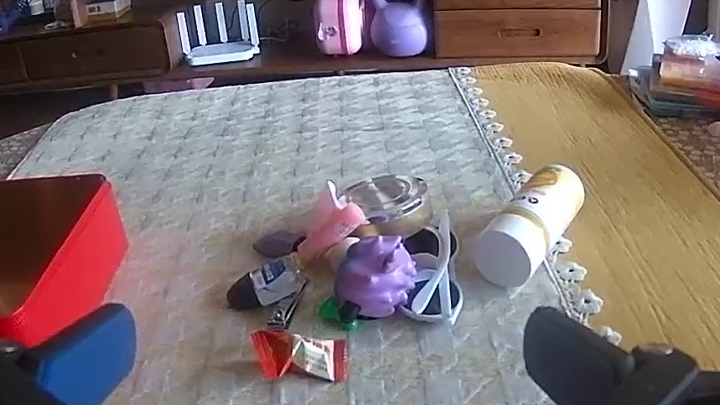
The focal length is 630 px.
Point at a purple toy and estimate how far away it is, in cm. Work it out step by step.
Pixel: (372, 275)
Edges: (375, 236), (375, 319)
Apparent span = 319 - 236 = 83 px
True span ≈ 5.1 cm
Depth = focal length * true span / apparent span = 630 * 5.1 / 83 = 38.7 cm
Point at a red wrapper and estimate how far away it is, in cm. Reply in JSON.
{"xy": [301, 355], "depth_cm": 34.5}
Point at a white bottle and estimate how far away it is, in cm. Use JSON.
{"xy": [527, 227], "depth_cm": 39.1}
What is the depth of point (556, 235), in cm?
40.9
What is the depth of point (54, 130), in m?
0.723
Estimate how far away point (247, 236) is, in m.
0.493
